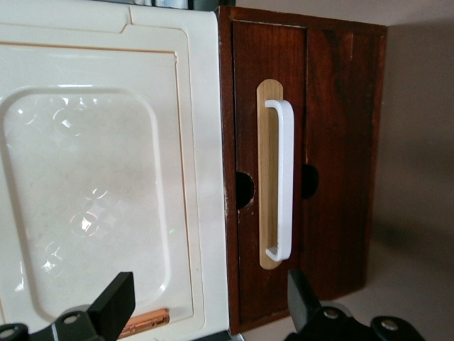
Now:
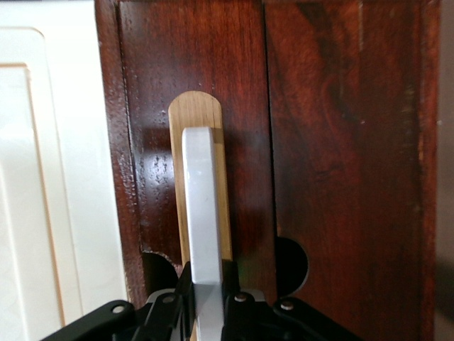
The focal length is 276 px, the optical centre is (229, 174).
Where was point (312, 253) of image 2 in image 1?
[321, 174]
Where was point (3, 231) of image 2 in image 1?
[152, 163]
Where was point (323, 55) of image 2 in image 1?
[333, 62]
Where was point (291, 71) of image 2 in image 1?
[318, 69]
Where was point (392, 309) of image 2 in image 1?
[355, 204]
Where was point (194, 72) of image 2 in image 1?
[270, 66]
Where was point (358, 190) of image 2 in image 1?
[344, 138]
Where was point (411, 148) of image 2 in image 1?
[369, 116]
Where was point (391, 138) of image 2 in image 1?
[361, 110]
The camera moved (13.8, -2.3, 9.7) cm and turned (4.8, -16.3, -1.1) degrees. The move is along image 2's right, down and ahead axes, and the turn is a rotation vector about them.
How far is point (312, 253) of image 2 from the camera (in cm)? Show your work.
Same point in image 1: (321, 174)
Lens distortion: small
Without the rotation = (321, 174) rotated by (-4.8, 16.3, 1.1) degrees = (421, 202)
Shift in x = 421 - 312 = 109 px
Pixels from centre = 421 - 229 = 192 px
Depth = (focal length * move right - pixels from centre * move ahead) / shift = (276 * 13.8 - 192 * 9.7) / 109 = (3808.8 - 1862.4) / 109 = 1946.4 / 109 = 17.9 cm
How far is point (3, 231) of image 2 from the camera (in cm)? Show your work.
Same point in image 1: (152, 163)
Lens distortion: small
Without the rotation = (152, 163) rotated by (-4.8, 16.3, 1.1) degrees = (232, 186)
Shift in x = 232 - 3 = 229 px
Pixels from centre = 232 - 229 = 3 px
Depth = (focal length * move right - pixels from centre * move ahead) / shift = (276 * 13.8 - 3 * 9.7) / 229 = (3808.8 - 29.1) / 229 = 3779.7 / 229 = 16.5 cm
